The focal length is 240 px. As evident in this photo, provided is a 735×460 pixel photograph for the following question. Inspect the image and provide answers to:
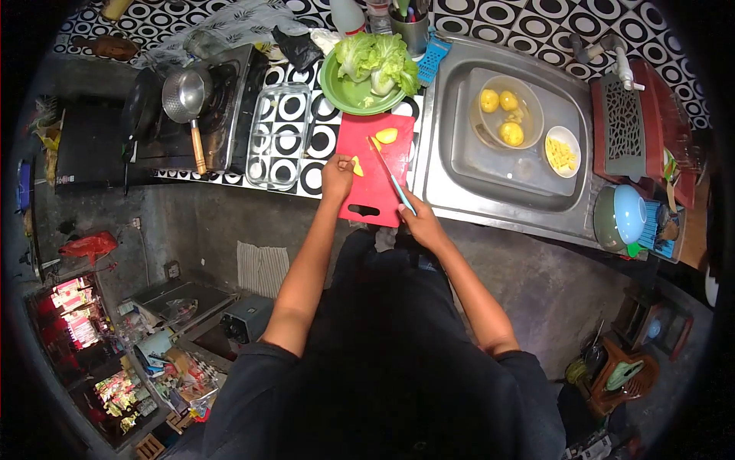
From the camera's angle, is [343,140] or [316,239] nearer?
[316,239]

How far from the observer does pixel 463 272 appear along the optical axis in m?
0.409

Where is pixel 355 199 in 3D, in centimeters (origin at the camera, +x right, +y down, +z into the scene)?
(-2.5, -5.9, 58.8)

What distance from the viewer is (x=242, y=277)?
67.73 inches

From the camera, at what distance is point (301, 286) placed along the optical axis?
1.216 feet

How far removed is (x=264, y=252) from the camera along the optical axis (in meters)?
1.624

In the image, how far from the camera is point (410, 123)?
1.742 feet

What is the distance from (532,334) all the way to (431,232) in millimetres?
1722

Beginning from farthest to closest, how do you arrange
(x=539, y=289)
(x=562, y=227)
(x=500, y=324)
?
(x=539, y=289) → (x=562, y=227) → (x=500, y=324)

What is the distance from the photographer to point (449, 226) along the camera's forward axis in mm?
1337

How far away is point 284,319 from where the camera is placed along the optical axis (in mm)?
324

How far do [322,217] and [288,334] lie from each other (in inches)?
9.31

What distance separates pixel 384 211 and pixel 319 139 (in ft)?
0.840

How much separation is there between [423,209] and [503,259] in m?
1.202

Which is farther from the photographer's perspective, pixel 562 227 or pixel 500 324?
pixel 562 227

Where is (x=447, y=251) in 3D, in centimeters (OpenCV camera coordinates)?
(15.2, 5.4, 42.2)

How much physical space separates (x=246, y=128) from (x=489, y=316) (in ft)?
2.478

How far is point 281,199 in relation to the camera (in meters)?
1.506

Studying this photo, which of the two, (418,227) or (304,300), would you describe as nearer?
(304,300)

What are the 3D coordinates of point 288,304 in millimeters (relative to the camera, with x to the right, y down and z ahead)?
(-125, 132, 352)

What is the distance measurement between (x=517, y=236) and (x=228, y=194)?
203.5 cm

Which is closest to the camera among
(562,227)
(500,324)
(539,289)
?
(500,324)

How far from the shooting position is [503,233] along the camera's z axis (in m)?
1.311
